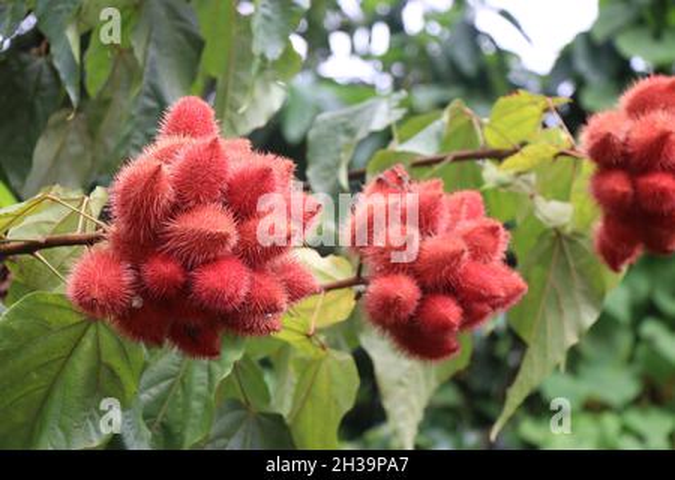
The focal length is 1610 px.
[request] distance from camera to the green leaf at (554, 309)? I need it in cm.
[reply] Close to 109.7 centimeters.
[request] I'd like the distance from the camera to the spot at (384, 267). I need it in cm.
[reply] The camera is 88.8 centimeters from the spot at (384, 267).
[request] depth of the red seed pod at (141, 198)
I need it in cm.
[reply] Estimated at 76.5 centimeters.
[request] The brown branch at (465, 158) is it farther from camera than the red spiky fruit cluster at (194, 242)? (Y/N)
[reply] Y.
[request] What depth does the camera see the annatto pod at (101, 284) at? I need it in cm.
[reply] That's 76.5 centimeters.
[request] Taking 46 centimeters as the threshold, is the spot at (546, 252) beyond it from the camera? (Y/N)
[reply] Y.
